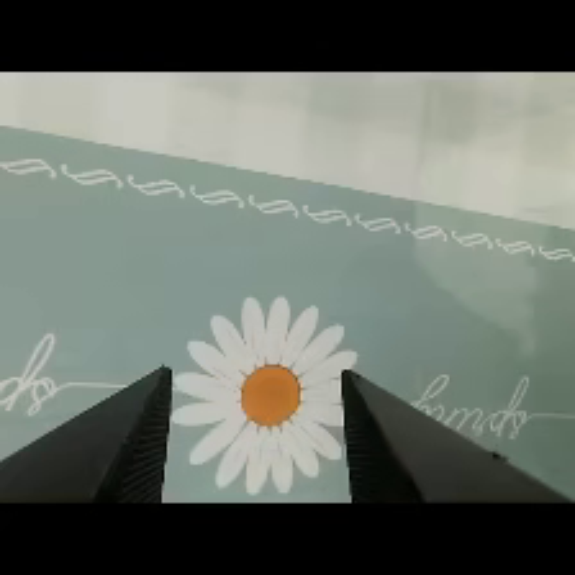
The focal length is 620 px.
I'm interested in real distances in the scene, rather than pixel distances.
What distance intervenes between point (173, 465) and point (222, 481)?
1.22 inches

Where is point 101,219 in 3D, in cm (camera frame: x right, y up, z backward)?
(-9.1, 4.3, -33.6)

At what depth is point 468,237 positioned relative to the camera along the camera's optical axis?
0.41 meters

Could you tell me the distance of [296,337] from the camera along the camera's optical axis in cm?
37.3

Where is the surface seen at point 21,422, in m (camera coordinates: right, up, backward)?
(-0.131, -0.066, -0.328)

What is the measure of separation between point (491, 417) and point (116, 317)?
258 mm

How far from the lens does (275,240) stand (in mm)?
366

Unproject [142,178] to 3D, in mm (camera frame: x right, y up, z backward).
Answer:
(-69, 66, -341)

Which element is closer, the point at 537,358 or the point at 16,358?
the point at 16,358

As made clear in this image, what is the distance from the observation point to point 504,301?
0.42 metres

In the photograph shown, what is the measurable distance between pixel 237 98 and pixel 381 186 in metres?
0.10

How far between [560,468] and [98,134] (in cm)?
38.2

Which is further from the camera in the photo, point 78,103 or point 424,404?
point 424,404

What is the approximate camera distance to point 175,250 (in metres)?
0.35

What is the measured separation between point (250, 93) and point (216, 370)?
0.532 ft

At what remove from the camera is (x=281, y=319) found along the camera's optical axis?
370mm

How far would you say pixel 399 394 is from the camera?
15.61 inches

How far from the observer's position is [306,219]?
0.37 meters

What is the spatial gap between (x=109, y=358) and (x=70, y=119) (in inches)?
5.13

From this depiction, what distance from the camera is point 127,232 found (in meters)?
0.34
